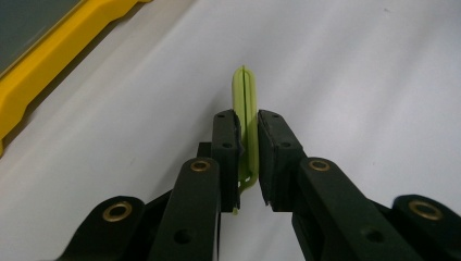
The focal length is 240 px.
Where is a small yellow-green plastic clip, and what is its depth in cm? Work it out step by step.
Pixel: (244, 86)
Endpoints: (243, 66), (248, 187)
Apparent size = sqrt((248 - 243)**2 + (187 - 66)**2) = 121 px
True size ~ 5.0 cm
Depth = focal length * true size / apparent size = 240 * 5.0 / 121 = 9.9 cm
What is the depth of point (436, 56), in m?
0.159
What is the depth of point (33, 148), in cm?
14.7
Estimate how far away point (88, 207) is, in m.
0.137
